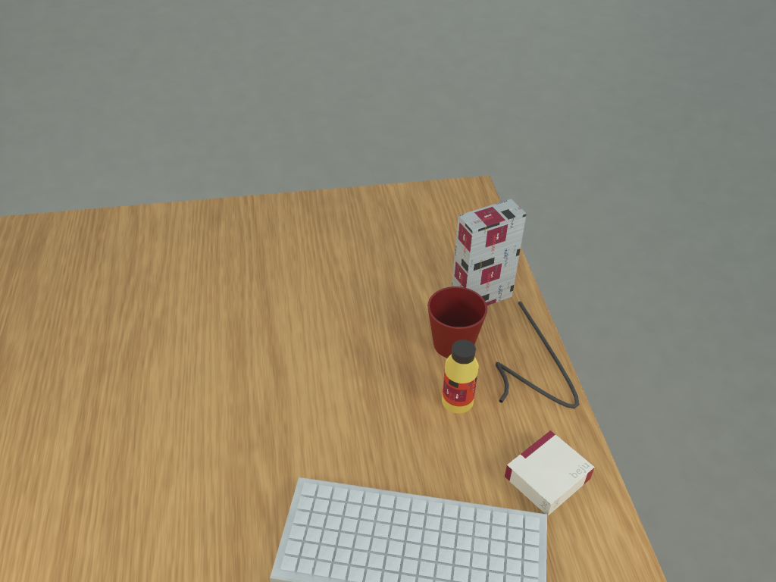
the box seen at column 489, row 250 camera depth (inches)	42.6
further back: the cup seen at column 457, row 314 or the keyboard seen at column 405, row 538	cup
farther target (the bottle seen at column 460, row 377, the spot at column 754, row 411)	spot at column 754, row 411
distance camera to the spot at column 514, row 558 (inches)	33.6
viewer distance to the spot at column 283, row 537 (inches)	34.3
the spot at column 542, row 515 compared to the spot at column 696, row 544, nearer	spot at column 542, row 515
